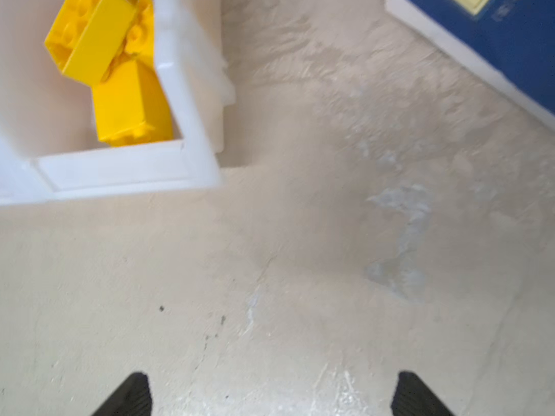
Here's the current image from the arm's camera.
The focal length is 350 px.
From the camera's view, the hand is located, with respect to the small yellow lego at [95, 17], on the right.
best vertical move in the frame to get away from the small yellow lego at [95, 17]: down
